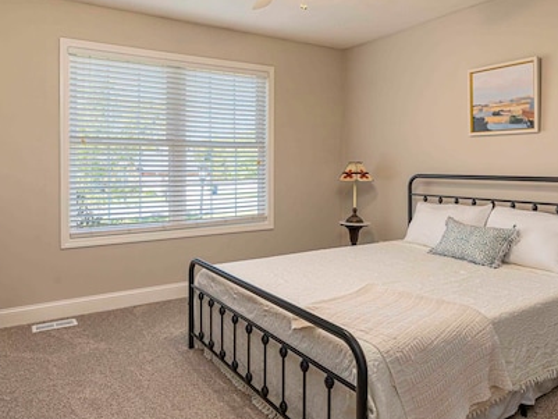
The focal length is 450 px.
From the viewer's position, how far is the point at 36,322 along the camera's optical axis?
348cm

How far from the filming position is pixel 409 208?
13.9 feet

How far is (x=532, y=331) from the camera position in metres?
2.22

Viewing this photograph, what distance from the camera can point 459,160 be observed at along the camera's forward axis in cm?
390

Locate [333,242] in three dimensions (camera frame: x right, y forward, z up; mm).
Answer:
(613, 5157, -385)

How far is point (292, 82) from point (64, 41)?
2.18 meters

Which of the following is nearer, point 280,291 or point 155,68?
point 280,291

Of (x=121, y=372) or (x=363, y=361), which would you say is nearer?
(x=363, y=361)

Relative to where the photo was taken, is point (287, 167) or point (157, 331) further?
point (287, 167)

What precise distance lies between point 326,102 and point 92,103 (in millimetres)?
2425

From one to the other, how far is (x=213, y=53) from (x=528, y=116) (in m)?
2.69

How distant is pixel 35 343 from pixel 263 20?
10.4 ft

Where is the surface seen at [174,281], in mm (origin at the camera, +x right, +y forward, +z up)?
(-981, 4188, -680)

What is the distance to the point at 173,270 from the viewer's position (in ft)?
13.7

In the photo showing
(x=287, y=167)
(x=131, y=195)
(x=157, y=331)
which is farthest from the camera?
(x=287, y=167)

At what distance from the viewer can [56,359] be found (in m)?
2.83

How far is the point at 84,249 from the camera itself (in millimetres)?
3723

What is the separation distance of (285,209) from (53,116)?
2352mm

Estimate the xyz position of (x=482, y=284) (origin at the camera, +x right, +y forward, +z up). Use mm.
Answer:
(1145, 2573, -427)

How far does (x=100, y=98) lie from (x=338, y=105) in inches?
99.3

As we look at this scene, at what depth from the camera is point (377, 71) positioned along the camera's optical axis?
4.67 m

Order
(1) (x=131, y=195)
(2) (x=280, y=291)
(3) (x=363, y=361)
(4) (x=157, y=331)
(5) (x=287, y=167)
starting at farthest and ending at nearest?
(5) (x=287, y=167) > (1) (x=131, y=195) > (4) (x=157, y=331) > (2) (x=280, y=291) > (3) (x=363, y=361)

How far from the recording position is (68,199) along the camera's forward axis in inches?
144
